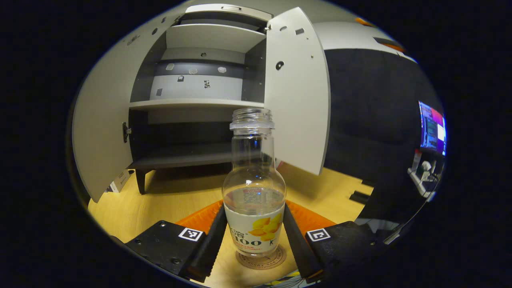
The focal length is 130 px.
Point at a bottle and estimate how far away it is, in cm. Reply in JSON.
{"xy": [255, 186], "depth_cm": 9.6}
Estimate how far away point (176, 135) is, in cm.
50.6
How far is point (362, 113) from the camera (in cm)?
78.7
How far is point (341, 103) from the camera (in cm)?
82.6
